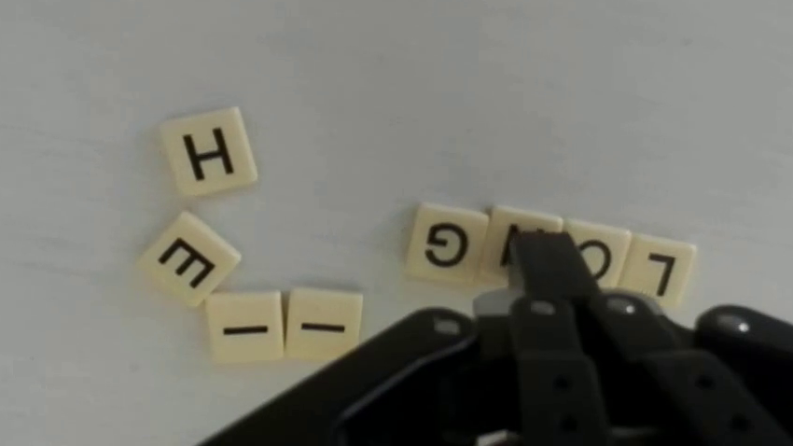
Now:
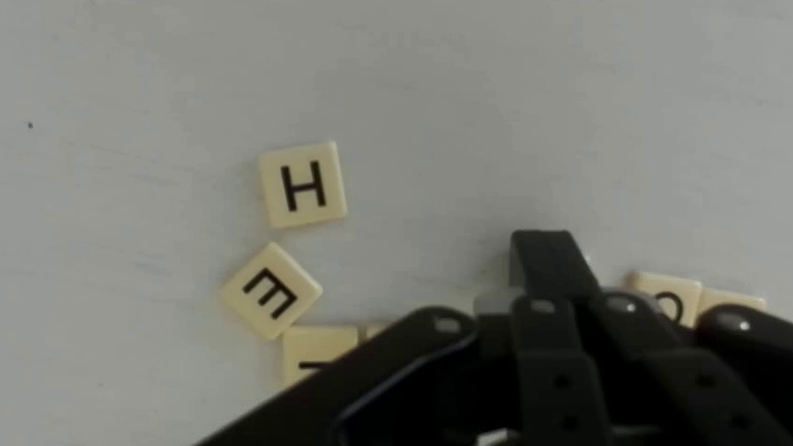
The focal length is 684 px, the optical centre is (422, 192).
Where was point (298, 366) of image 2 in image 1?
[222, 332]
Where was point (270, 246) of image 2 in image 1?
[182, 216]
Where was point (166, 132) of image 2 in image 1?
[61, 104]
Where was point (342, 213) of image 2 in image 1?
[253, 179]
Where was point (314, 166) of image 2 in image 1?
[218, 134]
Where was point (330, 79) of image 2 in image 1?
[228, 41]
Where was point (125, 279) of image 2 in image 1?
[38, 255]
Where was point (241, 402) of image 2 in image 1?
[169, 369]
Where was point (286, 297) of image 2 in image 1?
[204, 265]
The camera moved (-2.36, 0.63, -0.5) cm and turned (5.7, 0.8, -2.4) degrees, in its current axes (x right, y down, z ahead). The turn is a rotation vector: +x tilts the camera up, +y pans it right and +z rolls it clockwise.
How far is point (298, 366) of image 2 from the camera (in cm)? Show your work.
Match in image 1: (222, 332)
Lens distortion: small
Corrected for the turn = (222, 332) rotated by (-5.7, -0.8, 2.4) degrees = (199, 396)
Disparity in x = 199 - 298 = -99 px
Pixels from centre = 199 - 422 = -223 px
Depth = (focal length * move right - pixels from centre * move ahead) / disparity = (684 * (-2.36) - (-223) * (-0.5)) / (-99) = (-1614.24 - 111.5) / (-99) = -1725.74 / (-99) = 17.4 cm
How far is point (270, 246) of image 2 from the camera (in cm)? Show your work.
Match in image 1: (182, 216)
Lens distortion: small
Corrected for the turn = (182, 216) rotated by (-5.7, -0.8, 2.4) degrees = (167, 274)
Disparity in x = 167 - 270 = -103 px
Pixels from centre = 167 - 422 = -255 px
Depth = (focal length * move right - pixels from centre * move ahead) / disparity = (684 * (-2.36) - (-255) * (-0.5)) / (-103) = (-1614.24 - 127.5) / (-103) = -1741.74 / (-103) = 16.9 cm
